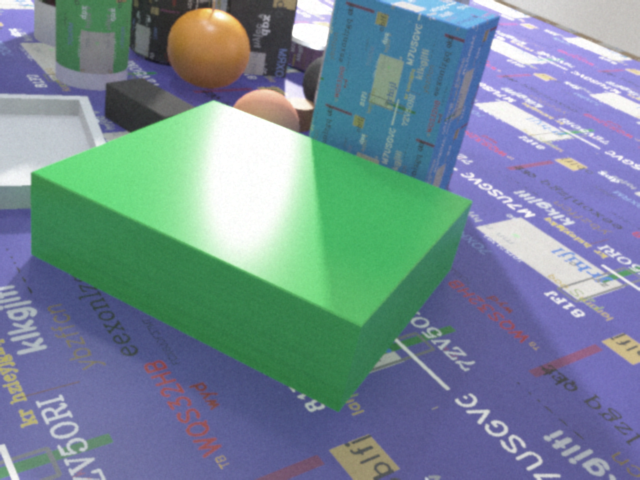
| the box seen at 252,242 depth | 15.4 inches |
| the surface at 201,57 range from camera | 26.9 inches |
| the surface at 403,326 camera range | 17.3 inches |
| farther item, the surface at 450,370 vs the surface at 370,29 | the surface at 370,29 |
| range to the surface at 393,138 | 19.9 inches |
